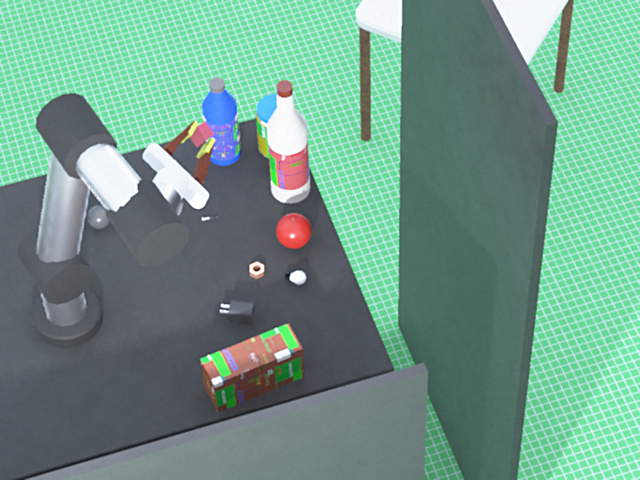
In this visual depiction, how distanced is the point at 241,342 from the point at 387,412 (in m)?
0.298

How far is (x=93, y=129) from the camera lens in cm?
311.9

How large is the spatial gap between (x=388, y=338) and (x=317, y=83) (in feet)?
2.756

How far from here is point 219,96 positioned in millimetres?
3606

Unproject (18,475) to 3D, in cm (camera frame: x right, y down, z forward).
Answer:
(-53.1, 41.5, 333.6)

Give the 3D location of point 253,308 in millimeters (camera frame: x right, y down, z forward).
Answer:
(-123, 127, 3501)

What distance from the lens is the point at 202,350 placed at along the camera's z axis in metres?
3.482

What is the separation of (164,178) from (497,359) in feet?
2.905

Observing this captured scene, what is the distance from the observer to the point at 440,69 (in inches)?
139.78

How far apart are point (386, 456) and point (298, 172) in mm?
581

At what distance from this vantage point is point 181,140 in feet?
10.773

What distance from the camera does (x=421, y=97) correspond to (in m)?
3.752

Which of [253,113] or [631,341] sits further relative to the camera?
[253,113]

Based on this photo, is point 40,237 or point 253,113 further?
point 253,113

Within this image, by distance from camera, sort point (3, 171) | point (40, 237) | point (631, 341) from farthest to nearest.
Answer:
point (3, 171), point (631, 341), point (40, 237)

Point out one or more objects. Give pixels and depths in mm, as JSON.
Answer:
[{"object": "plug", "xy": [240, 312], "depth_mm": 3486}, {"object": "bottle", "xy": [288, 148], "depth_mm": 3546}]

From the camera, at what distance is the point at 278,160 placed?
3.582 m

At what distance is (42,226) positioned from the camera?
10.814 feet
